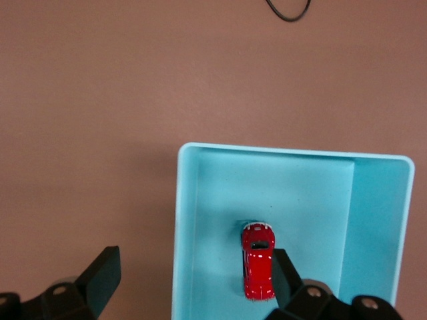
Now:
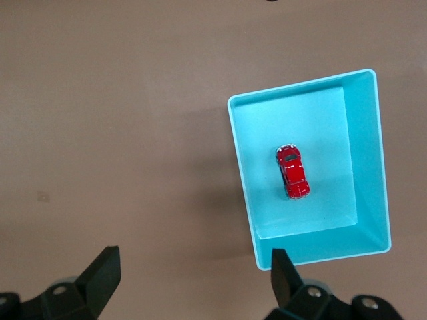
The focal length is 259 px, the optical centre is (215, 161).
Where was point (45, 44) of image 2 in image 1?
out of view
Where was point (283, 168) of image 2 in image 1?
[246, 254]
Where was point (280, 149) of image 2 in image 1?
[249, 227]
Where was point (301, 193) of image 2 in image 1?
[263, 294]
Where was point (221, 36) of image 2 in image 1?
[205, 49]
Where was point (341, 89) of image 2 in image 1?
[354, 165]
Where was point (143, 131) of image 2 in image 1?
[65, 150]
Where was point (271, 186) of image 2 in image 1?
[225, 271]
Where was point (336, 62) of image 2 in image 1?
[354, 127]
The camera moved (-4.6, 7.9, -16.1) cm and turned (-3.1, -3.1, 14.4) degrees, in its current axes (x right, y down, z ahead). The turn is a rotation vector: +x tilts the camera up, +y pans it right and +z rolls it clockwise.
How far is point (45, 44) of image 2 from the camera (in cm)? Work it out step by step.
Same point in image 1: out of view, so can't triangulate
Estimated depth: about 52.6 cm
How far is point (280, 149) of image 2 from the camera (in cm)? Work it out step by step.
Same point in image 1: (249, 227)
Lens distortion: small
Corrected for the turn = (249, 227) rotated by (3.1, 3.1, -14.4) degrees = (276, 201)
Parallax in y = 201 - 149 = 52 px
Pixels from centre = 201 - 161 = 40 px
Depth = (focal length * move down - pixels from centre * move ahead) / parallax = (259 * 7.9 - 40 * (-16.1)) / 52 = (2046.1 - (-644)) / 52 = 2690.1 / 52 = 51.7 cm
